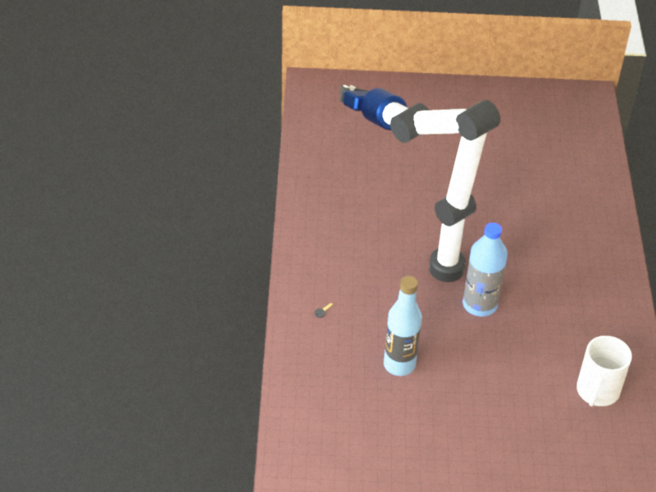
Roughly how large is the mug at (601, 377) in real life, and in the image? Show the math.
Physical span ≈ 13.5 cm
Edge pixels: (592, 405), (614, 337)
Apparent span = sqrt((614 - 592)^2 + (405 - 337)^2) = 71 px
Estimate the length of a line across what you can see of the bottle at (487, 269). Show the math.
Physical span ≈ 6.8 cm
Edge pixels: (468, 266), (503, 272)
Apparent span = sqrt((503 - 468)^2 + (272 - 266)^2) = 36 px
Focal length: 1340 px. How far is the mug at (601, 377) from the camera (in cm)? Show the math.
Distance from the camera = focal length * physical span / apparent span = 1340 * 13.5 / 71 = 254.8 cm
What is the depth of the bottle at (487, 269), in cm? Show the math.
Distance from the camera = focal length * physical span / apparent span = 1340 * 6.8 / 36 = 253.1 cm
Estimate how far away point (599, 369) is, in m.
2.40
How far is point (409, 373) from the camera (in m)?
2.51
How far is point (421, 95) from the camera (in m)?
3.05
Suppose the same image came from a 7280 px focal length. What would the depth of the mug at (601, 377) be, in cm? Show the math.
Distance from the camera = focal length * physical span / apparent span = 7280 * 13.5 / 71 = 1384.2 cm
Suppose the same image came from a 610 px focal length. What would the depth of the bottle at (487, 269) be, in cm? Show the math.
Distance from the camera = focal length * physical span / apparent span = 610 * 6.8 / 36 = 115.2 cm
